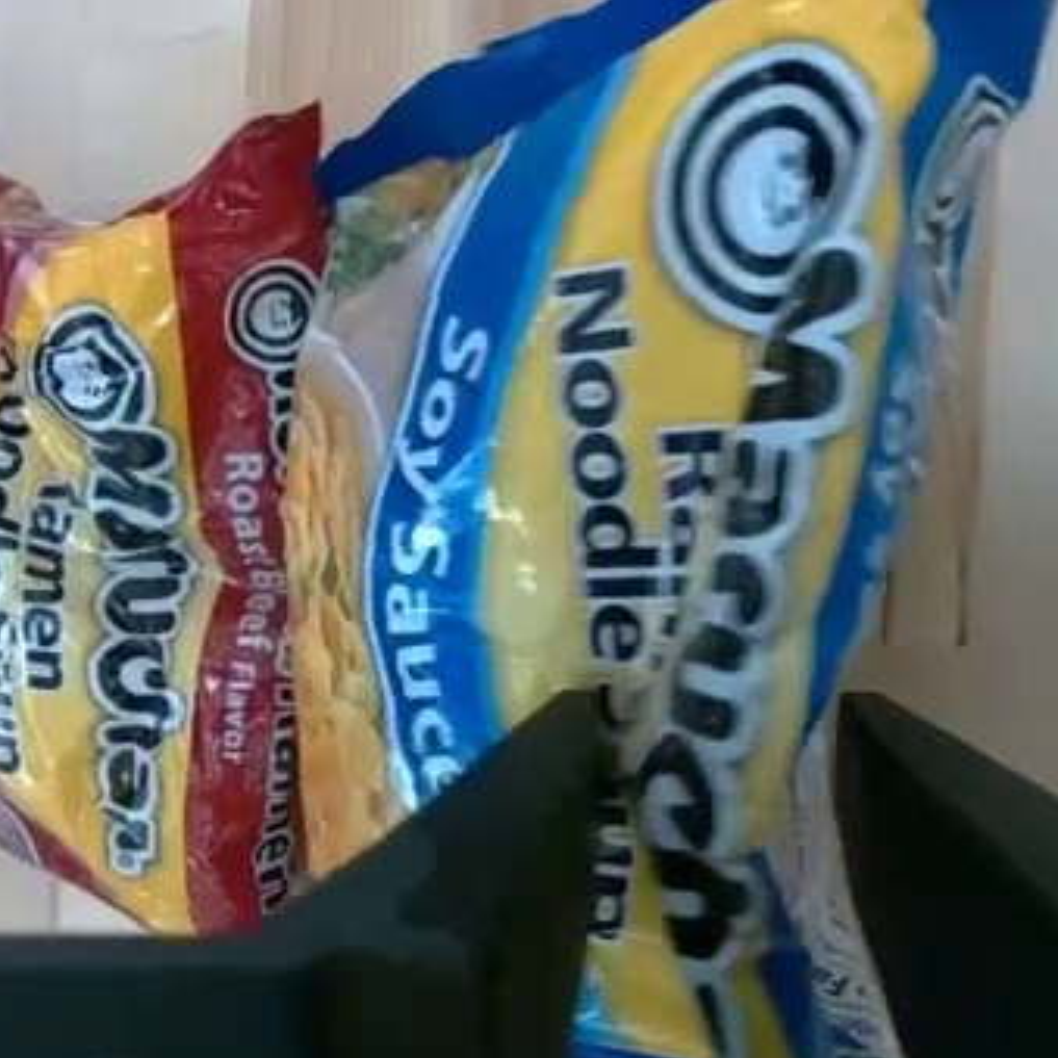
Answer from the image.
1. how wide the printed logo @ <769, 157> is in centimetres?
2.3 cm
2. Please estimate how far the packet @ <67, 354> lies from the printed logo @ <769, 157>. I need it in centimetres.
10.5 cm
